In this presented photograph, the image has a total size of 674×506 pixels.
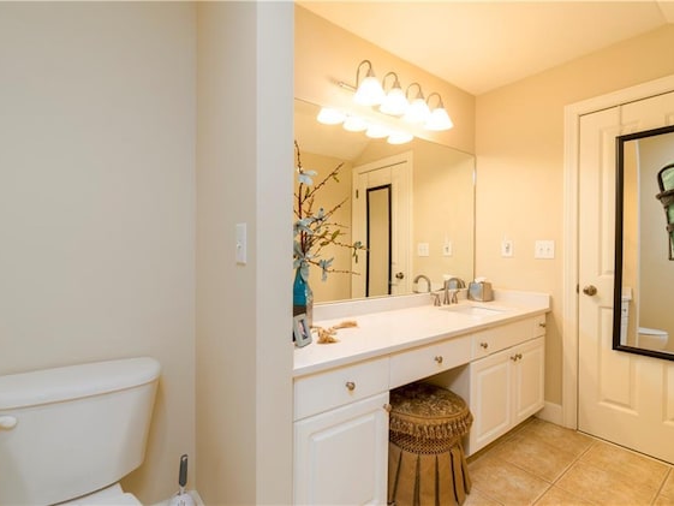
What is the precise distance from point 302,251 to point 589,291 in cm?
185

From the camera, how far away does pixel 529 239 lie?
2.32 meters

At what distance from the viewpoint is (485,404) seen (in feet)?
5.63

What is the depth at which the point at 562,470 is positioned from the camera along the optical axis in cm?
176

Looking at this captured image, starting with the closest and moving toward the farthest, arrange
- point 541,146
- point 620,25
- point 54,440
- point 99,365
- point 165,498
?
point 54,440
point 99,365
point 165,498
point 620,25
point 541,146

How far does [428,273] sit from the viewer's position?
7.63 ft

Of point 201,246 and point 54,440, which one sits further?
point 201,246

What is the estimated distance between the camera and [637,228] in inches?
75.1

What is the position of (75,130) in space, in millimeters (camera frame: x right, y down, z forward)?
(-942, -440, 1185)

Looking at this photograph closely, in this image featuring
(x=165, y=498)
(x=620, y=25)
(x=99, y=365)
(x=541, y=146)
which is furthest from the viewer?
(x=541, y=146)

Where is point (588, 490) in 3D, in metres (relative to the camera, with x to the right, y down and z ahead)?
(1.20, 1.14, 1.61)

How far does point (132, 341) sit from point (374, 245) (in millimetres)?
1318

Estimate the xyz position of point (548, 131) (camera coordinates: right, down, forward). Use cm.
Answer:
(141, -81, 225)

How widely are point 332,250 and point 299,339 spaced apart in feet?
2.23

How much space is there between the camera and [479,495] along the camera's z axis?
5.15 ft

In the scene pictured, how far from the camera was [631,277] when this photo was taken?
6.33 feet

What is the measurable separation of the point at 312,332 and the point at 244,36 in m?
1.14

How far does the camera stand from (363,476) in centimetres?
125

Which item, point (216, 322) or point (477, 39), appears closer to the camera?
point (216, 322)

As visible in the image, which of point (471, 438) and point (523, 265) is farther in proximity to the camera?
point (523, 265)

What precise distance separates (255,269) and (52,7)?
1192 mm

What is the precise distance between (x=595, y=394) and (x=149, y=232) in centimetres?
264

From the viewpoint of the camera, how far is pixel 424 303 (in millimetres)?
2268
